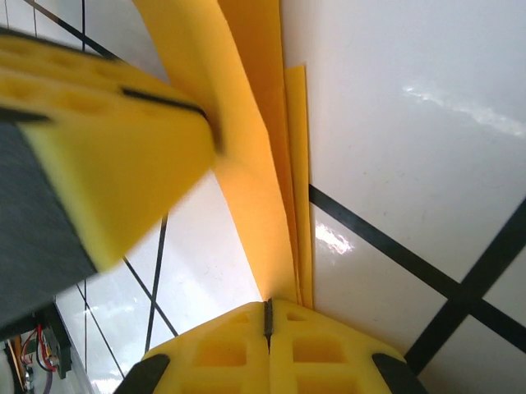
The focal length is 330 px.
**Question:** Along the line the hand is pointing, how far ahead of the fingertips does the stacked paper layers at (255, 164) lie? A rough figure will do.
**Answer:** 12 mm

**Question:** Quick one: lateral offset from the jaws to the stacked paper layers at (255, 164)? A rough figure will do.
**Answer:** left 4 mm

